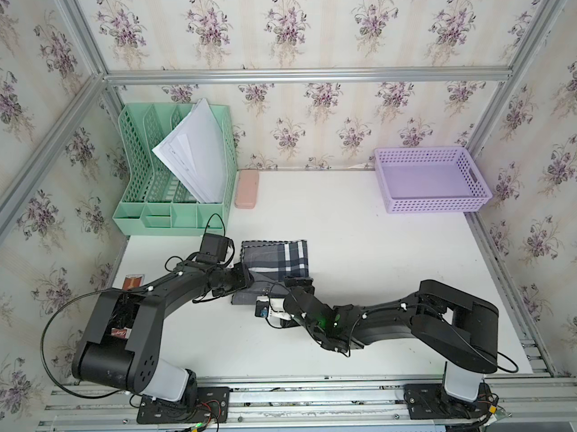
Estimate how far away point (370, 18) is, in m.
0.883
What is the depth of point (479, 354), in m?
0.451
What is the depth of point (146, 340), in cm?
44.6
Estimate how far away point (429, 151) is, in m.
1.207
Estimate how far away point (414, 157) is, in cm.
123.0
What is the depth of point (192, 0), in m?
0.837
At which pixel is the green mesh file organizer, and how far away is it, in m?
(155, 200), 1.095 m
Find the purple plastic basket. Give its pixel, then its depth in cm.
(442, 178), 118.1 cm
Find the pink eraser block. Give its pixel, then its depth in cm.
(247, 185), 118.1 cm
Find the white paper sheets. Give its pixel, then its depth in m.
(195, 150), 0.966 m
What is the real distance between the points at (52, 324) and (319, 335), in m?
0.453
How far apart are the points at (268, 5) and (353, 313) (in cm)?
78.3
